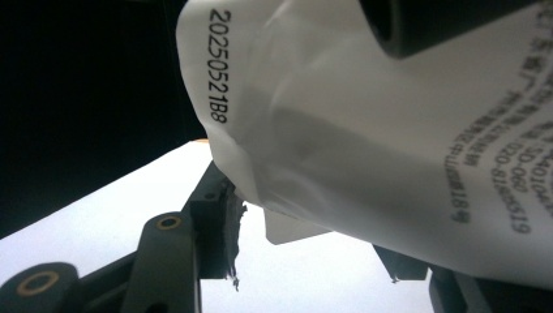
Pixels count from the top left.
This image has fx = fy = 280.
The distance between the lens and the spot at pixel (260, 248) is 276mm.
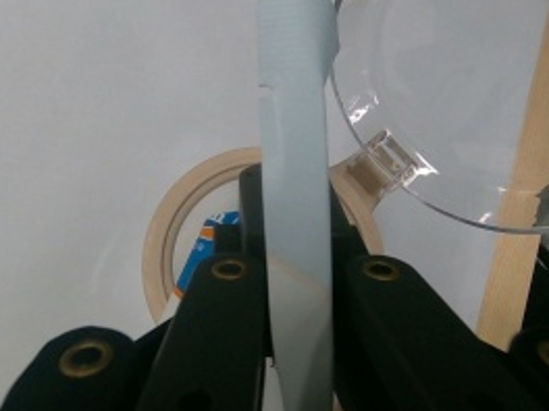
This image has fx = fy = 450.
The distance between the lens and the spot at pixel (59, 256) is 227mm.
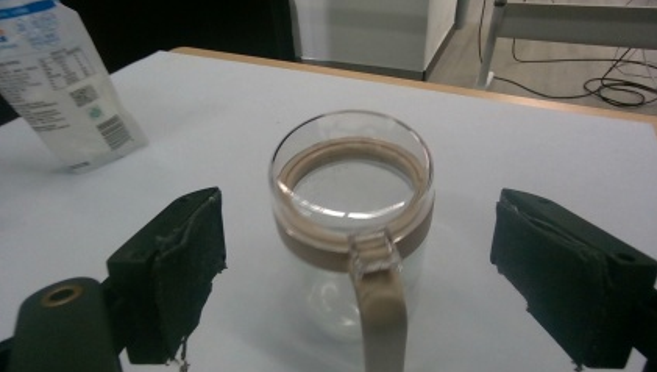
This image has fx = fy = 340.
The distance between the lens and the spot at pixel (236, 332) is 215mm.
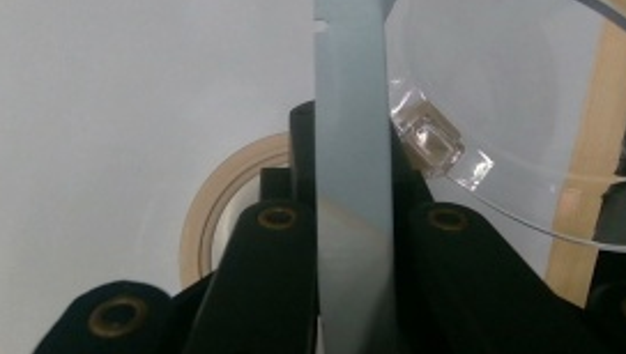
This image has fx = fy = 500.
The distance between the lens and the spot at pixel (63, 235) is 241mm.
